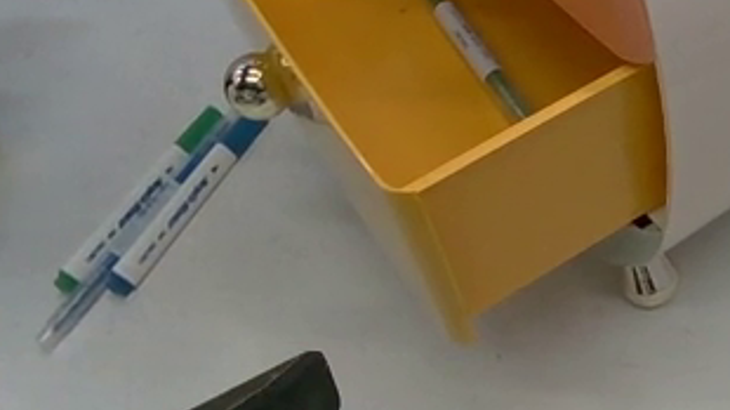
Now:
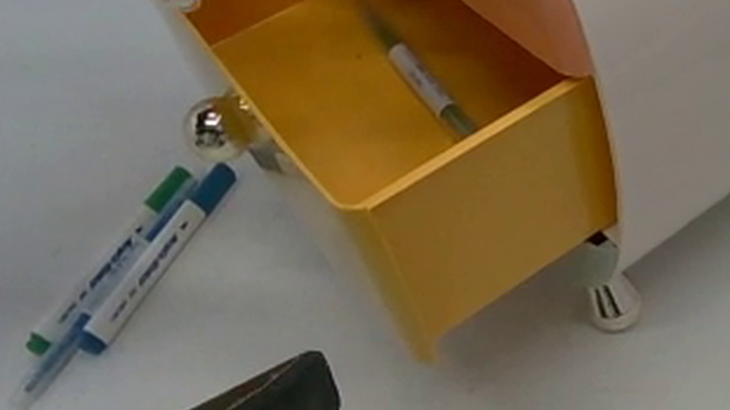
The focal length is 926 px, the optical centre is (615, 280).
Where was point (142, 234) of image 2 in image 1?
[172, 175]
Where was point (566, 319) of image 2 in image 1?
[600, 292]
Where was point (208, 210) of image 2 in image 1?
[239, 153]
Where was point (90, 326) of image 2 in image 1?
[119, 267]
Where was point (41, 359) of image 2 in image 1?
[69, 298]
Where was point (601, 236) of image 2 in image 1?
[646, 219]
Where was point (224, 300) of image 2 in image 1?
[253, 248]
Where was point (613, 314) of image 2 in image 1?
[648, 291]
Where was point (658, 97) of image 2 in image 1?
[717, 85]
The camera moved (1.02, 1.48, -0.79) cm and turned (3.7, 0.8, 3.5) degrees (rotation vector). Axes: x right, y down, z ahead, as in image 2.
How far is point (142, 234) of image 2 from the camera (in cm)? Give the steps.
In image 1: (172, 175)
Lens distortion: small
With the camera's turn undone = (172, 175) rotated by (-3.7, -0.8, -3.5) degrees = (154, 262)
Shift in y = 262 - 234 = 28 px
Pixels from centre = 262 - 280 = -18 px
Depth = (focal length * move down - pixels from centre * move ahead) / shift = (926 * 1.48 - (-18) * (-0.79)) / 28 = (1370.48 - 14.22) / 28 = 1356.26 / 28 = 48.4 cm
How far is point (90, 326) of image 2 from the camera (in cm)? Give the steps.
In image 1: (119, 267)
Lens distortion: small
With the camera's turn undone = (119, 267) rotated by (-3.7, -0.8, -3.5) degrees = (103, 358)
Shift in y = 358 - 326 = 32 px
Pixels from centre = 358 - 280 = 78 px
Depth = (focal length * move down - pixels from centre * move ahead) / shift = (926 * 1.48 - 78 * (-0.79)) / 32 = (1370.48 - (-61.62)) / 32 = 1432.1 / 32 = 44.8 cm
